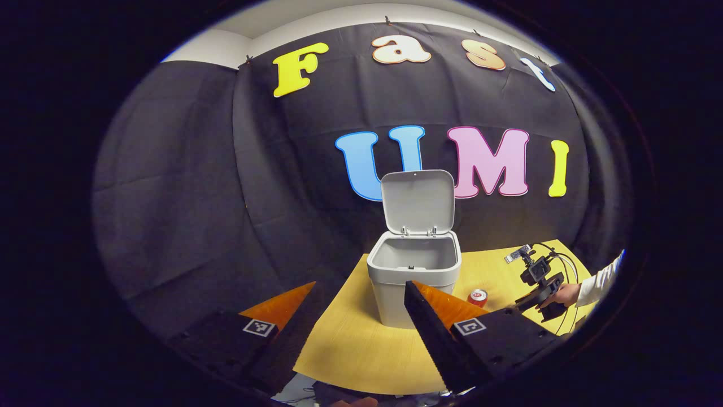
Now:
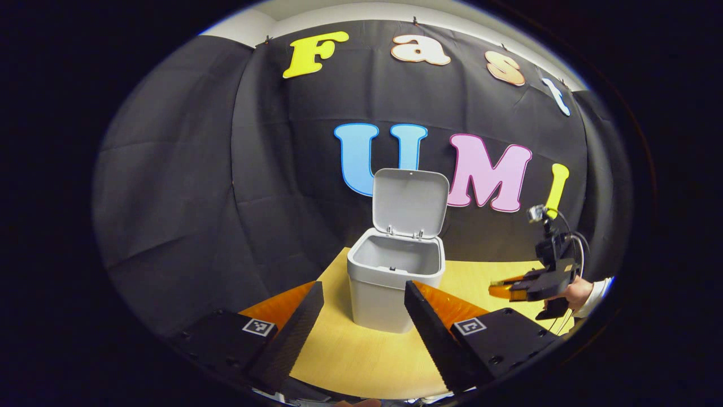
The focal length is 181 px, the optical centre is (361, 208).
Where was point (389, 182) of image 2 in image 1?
[396, 186]
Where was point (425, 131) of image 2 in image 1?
[422, 130]
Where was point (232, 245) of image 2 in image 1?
[255, 264]
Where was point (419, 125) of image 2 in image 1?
[415, 125]
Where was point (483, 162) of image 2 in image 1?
[483, 151]
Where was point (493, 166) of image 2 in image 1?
[494, 153]
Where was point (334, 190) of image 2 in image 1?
[345, 200]
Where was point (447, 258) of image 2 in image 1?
[464, 250]
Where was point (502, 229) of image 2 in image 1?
[515, 213]
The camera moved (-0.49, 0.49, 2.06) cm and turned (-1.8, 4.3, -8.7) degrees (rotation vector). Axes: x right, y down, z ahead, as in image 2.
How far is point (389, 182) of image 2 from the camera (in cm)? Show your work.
Match in image 1: (396, 186)
Lens distortion: small
With the camera's turn undone = (396, 186) rotated by (1.8, -4.3, 8.7) degrees = (386, 185)
Disparity in x = 386 - 389 = -3 px, too small to triangulate
Estimated depth: about 45.8 cm
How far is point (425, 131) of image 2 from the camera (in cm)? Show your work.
Match in image 1: (422, 130)
Lens distortion: too large to triangulate
Estimated depth: about 57.1 cm
